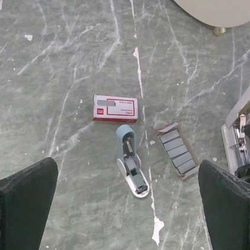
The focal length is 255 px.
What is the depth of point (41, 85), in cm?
38.7
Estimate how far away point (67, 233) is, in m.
0.336
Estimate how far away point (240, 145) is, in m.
0.417
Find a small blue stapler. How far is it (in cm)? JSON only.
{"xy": [132, 167], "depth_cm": 36.8}
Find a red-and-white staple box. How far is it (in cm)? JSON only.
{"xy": [115, 107], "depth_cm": 39.1}
